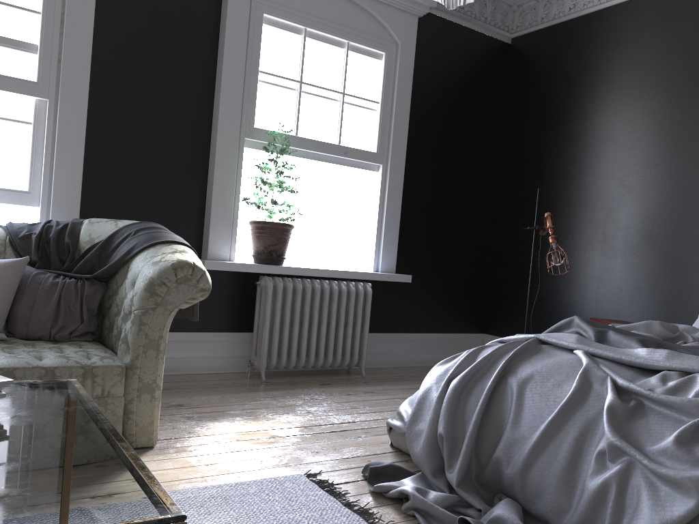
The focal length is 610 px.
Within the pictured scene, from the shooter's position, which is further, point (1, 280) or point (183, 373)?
point (183, 373)

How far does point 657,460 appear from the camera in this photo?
2088 millimetres

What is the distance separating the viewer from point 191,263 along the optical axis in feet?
9.92

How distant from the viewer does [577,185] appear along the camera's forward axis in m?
5.72

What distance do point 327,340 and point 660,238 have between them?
9.51 ft

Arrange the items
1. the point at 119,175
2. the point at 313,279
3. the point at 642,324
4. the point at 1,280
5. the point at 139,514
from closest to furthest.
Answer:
the point at 139,514
the point at 1,280
the point at 642,324
the point at 119,175
the point at 313,279

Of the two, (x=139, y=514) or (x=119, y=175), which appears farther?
(x=119, y=175)

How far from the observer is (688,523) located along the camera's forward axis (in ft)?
6.37

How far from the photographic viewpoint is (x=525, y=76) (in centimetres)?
632

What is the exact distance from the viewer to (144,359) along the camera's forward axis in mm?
2948

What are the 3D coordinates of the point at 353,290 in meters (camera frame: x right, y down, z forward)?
(0.04, 0.14, 5.15)

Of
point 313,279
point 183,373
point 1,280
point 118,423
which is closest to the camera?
point 118,423

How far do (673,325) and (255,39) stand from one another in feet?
11.9

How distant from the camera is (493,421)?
2.69m

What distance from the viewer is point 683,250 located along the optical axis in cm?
485

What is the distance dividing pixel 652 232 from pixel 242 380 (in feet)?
11.8

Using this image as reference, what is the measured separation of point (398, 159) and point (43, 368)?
3.73m

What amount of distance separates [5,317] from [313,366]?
8.22 ft

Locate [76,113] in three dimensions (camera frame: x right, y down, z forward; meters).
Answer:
(-1.85, -1.09, 4.10)

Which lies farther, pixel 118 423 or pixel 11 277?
pixel 11 277

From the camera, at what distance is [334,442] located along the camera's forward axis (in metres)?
3.35

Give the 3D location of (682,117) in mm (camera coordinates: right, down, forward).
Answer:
(2707, -1278, 4923)

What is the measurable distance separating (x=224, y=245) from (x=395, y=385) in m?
1.81
